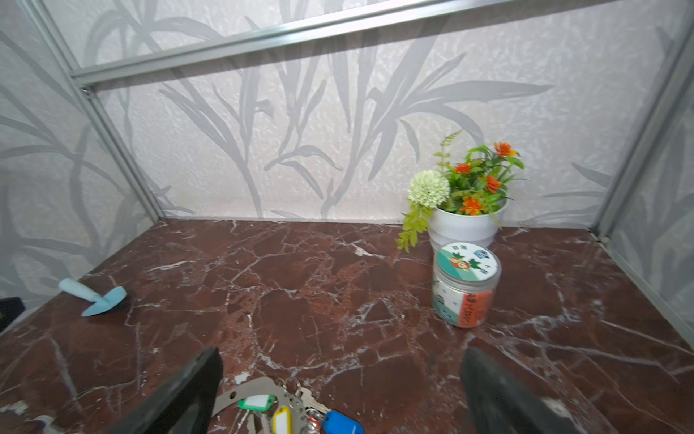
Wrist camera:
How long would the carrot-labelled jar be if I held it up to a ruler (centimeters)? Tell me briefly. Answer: It measures roughly 11.4 centimeters.
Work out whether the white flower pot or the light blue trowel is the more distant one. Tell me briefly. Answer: The light blue trowel is further.
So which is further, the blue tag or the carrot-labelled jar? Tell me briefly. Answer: It would be the carrot-labelled jar.
